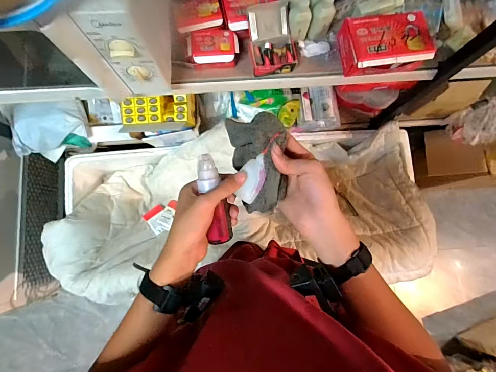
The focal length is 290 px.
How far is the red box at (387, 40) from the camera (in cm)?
65.0
